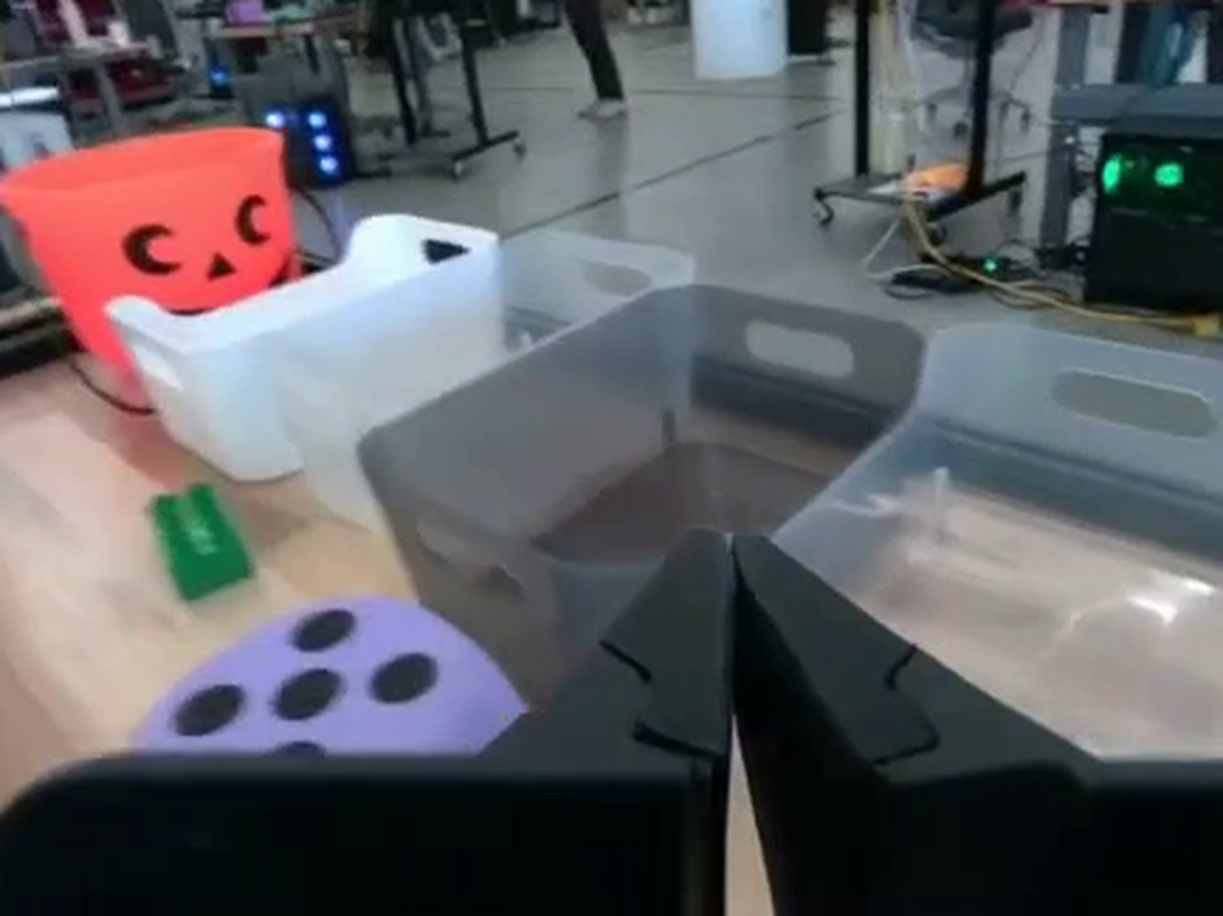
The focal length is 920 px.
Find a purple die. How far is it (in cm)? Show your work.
Position in the image: (356, 677)
Edges: (193, 676), (503, 676)
Size in pixels = 503 - 193 = 310 px
Physical size ≈ 7.9 cm
Distance = focal length * physical size / size in pixels = 920 * 7.9 / 310 = 23.4 cm
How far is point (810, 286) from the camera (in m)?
2.979
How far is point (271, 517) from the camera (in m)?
0.446
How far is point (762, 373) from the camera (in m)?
0.448
